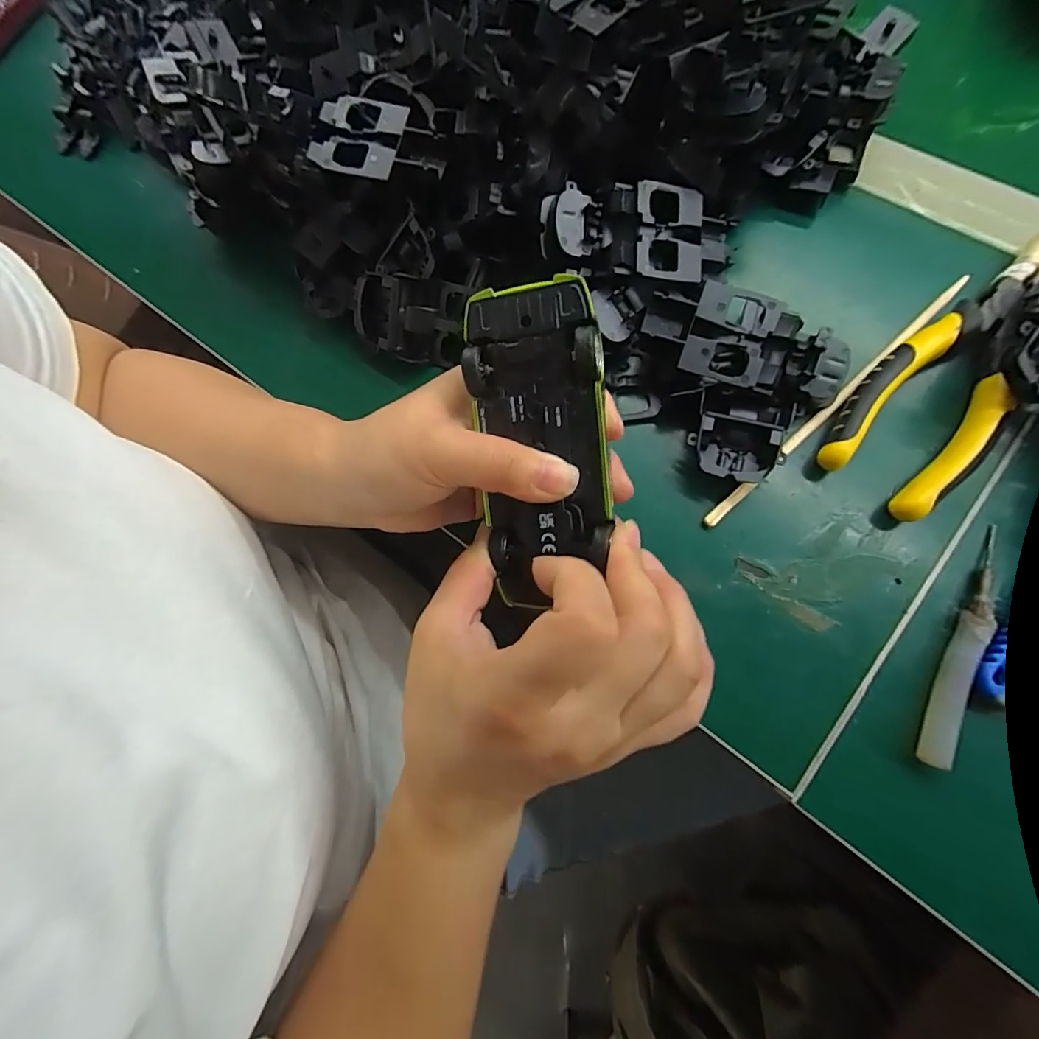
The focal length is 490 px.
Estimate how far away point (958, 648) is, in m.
0.205
